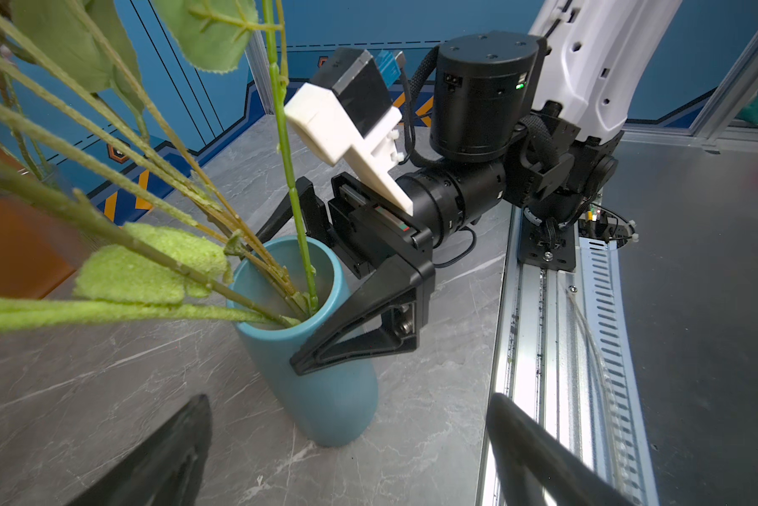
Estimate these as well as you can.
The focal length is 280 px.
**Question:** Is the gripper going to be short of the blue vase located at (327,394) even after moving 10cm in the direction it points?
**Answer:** No.

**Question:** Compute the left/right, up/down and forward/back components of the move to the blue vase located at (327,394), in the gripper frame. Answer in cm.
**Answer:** Move the gripper 1.5cm left, 10.0cm down and 8.3cm forward.

